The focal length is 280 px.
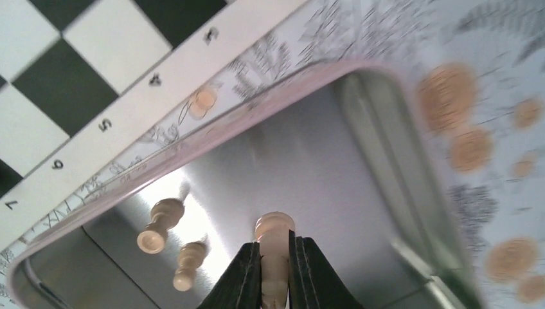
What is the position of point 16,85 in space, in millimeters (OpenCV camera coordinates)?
(-130, -36, 138)

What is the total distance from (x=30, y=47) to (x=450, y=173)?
0.25m

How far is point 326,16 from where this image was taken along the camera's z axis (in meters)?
0.14

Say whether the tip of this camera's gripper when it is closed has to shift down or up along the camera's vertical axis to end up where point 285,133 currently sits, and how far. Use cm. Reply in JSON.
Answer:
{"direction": "up", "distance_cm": 4.7}

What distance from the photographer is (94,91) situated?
0.466ft

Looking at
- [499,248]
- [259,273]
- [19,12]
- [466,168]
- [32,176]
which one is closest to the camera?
[259,273]

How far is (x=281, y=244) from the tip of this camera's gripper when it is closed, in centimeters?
0.6

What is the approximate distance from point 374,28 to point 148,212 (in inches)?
6.52

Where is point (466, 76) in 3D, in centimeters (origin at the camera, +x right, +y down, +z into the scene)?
(11.2, -4.6, 15.9)

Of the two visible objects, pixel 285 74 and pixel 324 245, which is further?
pixel 324 245

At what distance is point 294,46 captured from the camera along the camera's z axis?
145 millimetres

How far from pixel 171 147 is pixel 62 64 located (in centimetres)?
6.6

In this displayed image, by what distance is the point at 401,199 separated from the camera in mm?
182

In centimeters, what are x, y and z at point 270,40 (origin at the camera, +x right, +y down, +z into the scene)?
(-0.2, -6.0, 14.3)

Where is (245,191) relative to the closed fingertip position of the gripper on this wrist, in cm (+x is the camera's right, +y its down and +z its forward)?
(-1.9, -1.3, 7.2)

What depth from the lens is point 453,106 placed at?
0.539 feet

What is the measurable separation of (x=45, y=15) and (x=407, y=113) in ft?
0.64

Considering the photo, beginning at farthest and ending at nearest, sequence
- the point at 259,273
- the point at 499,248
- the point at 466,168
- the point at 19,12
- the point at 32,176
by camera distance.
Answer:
the point at 499,248 → the point at 466,168 → the point at 32,176 → the point at 19,12 → the point at 259,273

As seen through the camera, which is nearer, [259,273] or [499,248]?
[259,273]

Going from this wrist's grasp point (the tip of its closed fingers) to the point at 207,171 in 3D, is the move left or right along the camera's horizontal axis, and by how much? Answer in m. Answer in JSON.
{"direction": "left", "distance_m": 0.041}

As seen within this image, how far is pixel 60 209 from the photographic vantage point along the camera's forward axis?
0.533 feet

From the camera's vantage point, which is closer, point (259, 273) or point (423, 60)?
point (259, 273)

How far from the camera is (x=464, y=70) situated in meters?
0.16

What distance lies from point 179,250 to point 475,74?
0.21 m

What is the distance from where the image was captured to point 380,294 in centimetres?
20.4

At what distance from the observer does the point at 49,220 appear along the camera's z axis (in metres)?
0.16

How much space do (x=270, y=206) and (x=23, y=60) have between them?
0.490ft
